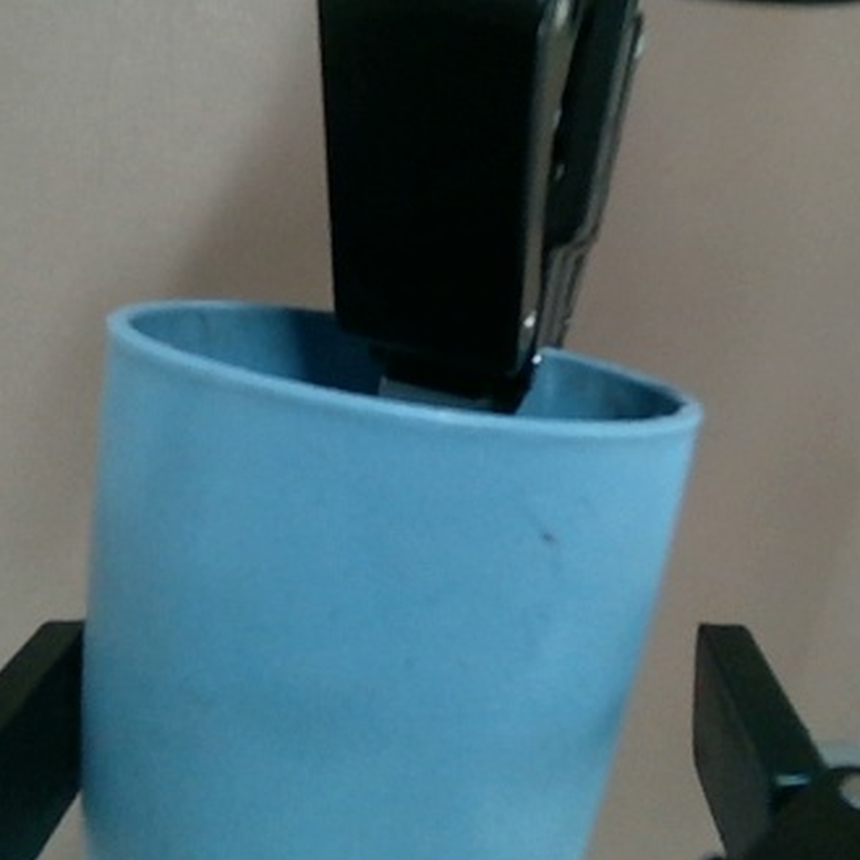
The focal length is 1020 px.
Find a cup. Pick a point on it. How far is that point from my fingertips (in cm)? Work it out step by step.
Where the fingertips would meet: at (396, 684), depth ~ 16.4 cm
Cup: at (367, 615), depth ~ 11.3 cm
Forward = object depth - fingertip depth = 11.3 - 16.4 = -5.1 cm
Right of the fingertips ~ 0.0 cm
Down from the fingertips ~ -2.7 cm
Straight-line distance = sqrt(forward**2 + right**2 + down**2) = sqrt((-5.1)**2 + 0.0**2 + (-2.7)**2) = 5.8 cm
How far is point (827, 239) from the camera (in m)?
0.58
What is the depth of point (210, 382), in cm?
11.2
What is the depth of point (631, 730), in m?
0.52
